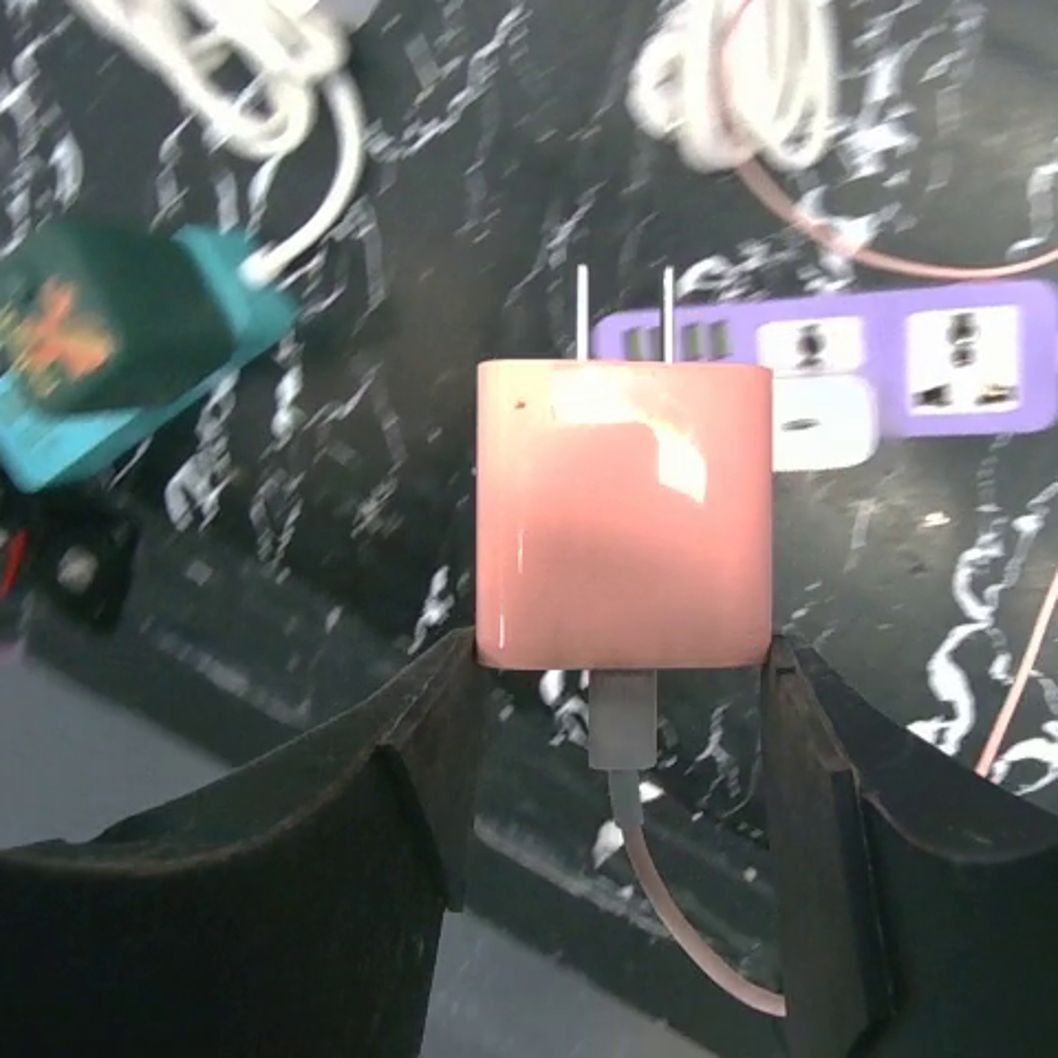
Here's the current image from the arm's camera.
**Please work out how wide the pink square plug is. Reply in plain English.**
The pink square plug is roughly 4.0 cm across.

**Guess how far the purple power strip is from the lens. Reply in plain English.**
The depth at the purple power strip is 31.3 cm.

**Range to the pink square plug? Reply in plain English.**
In camera coordinates, the pink square plug has a depth of 12.8 cm.

